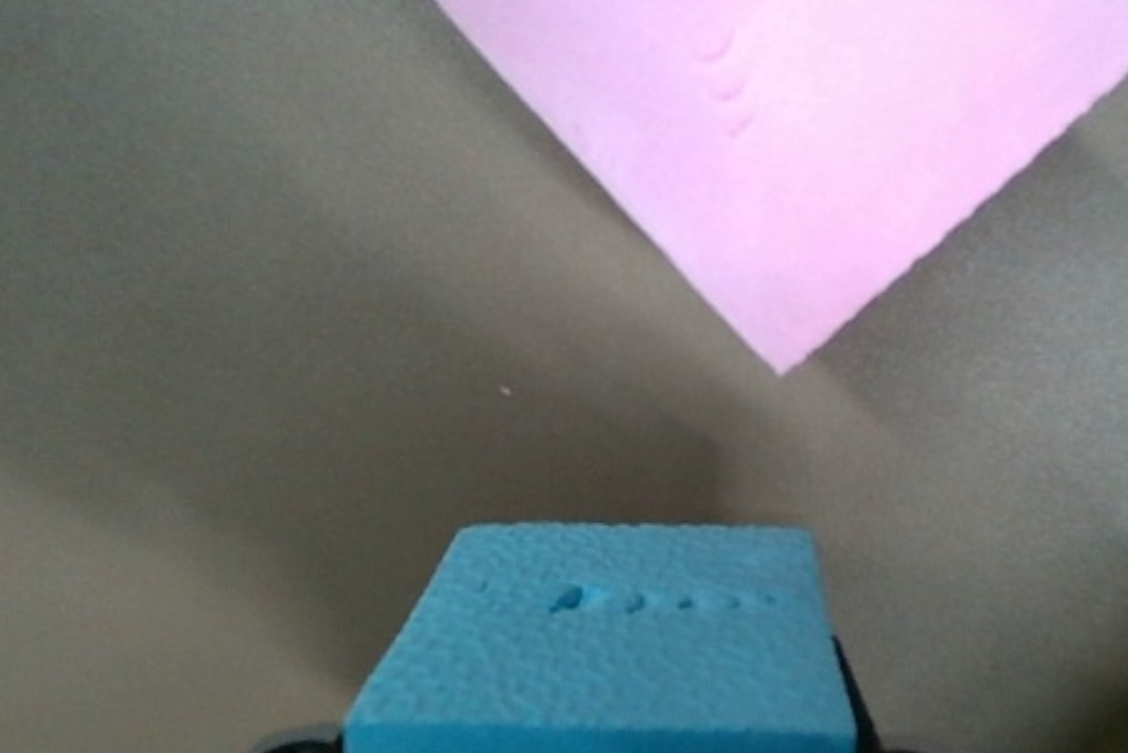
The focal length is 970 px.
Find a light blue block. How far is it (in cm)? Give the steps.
Location: (599, 734)
Edges: (346, 729), (851, 729)
Span in the image = 851 - 346 = 505 px
Actual span ~ 5.8 cm
Distance from the camera = focal length * actual span / span in the image = 970 * 5.8 / 505 = 11.1 cm
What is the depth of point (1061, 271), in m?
0.174
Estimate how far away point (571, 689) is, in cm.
11.7
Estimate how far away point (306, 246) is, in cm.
17.9
